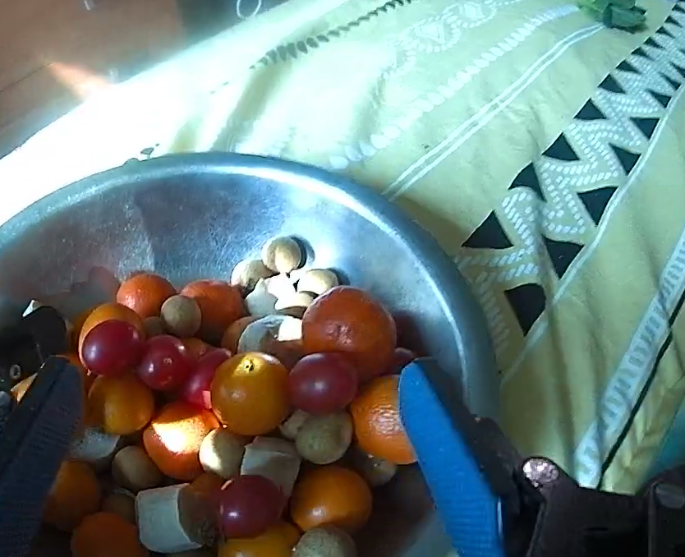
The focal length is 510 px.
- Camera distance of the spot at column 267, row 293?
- ~293 mm
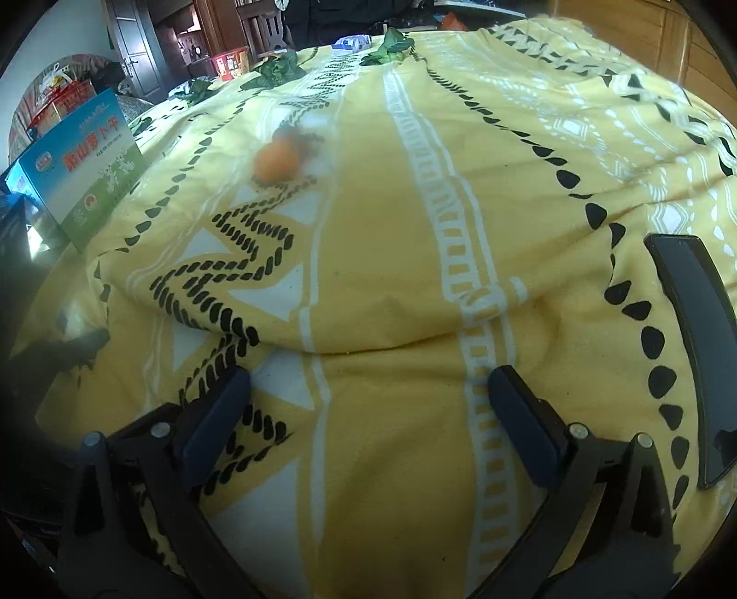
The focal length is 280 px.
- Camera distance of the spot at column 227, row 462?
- ~82 mm
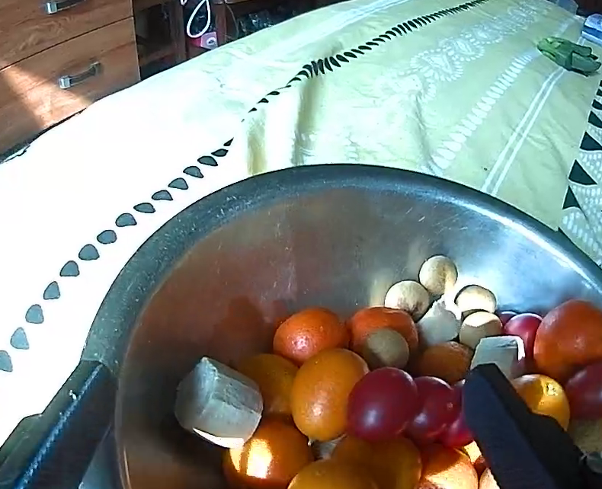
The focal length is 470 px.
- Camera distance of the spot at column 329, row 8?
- ~664 mm
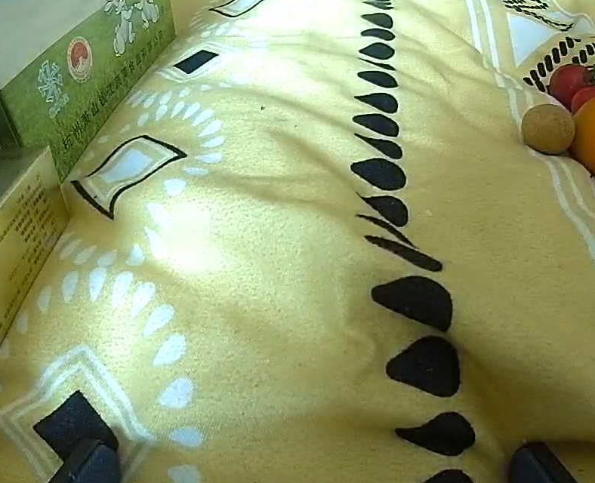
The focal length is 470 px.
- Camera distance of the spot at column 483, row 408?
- ~94 mm
